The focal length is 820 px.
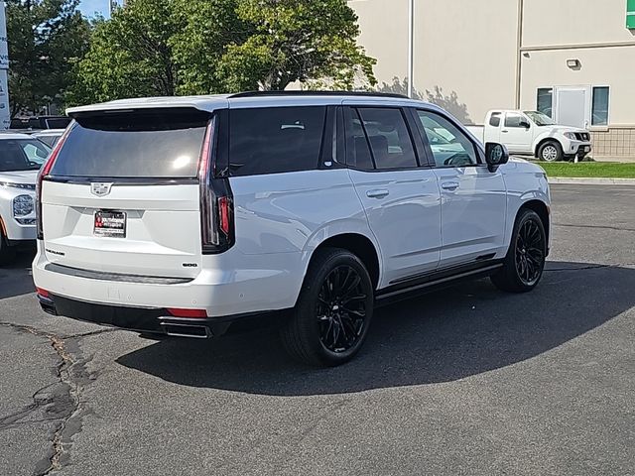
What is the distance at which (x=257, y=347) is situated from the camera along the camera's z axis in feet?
20.6

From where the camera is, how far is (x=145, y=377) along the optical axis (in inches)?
223

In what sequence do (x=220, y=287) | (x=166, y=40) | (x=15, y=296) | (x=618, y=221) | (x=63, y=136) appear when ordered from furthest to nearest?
(x=166, y=40)
(x=618, y=221)
(x=15, y=296)
(x=63, y=136)
(x=220, y=287)

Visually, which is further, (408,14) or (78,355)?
(408,14)

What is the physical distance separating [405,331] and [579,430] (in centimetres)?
225

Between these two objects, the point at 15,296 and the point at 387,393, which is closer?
the point at 387,393

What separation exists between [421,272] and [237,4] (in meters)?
22.8

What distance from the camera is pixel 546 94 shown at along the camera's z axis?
102 feet

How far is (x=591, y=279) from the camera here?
336 inches

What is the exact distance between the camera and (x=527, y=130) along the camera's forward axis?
1078 inches

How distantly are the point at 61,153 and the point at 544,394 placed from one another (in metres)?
3.61

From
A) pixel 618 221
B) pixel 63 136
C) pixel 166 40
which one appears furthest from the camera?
pixel 166 40

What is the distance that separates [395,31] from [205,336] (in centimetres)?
2972

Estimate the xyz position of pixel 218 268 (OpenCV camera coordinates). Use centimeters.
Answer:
(-60, 18, 496)

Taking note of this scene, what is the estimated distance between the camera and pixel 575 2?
29.7 meters

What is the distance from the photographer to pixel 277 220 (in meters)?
5.20

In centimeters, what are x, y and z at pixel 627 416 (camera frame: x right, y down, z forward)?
(180, 104, 476)

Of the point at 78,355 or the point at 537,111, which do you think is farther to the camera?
the point at 537,111

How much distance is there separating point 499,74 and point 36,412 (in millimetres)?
28932

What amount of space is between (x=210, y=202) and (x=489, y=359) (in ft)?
7.72

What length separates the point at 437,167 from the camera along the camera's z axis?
677 cm

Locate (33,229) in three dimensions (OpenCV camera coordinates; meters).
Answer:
(-3.44, -0.10, 9.94)

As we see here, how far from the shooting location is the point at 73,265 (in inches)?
216
